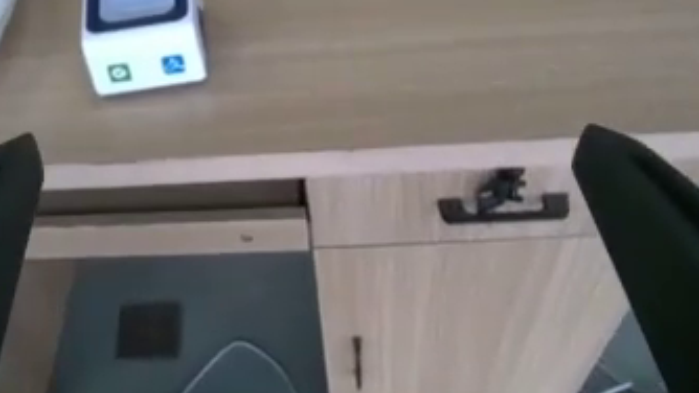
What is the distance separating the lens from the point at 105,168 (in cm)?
50.2

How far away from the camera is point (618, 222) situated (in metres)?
0.115

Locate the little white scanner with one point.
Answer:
[141,19]

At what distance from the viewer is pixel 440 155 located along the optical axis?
1.760ft

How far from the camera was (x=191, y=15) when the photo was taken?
1.717ft
